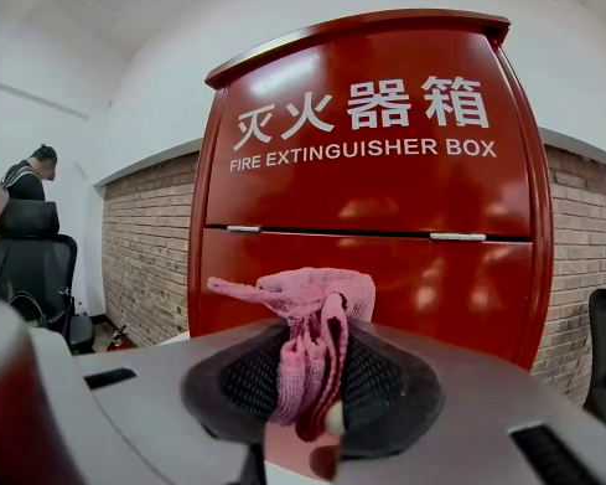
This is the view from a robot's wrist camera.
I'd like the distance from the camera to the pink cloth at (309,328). around 94 mm
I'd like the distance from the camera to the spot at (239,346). around 73 mm
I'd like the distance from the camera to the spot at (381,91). around 108 mm
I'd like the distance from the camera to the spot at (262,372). around 77 mm
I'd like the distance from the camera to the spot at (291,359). around 87 mm
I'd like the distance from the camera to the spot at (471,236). around 92 mm
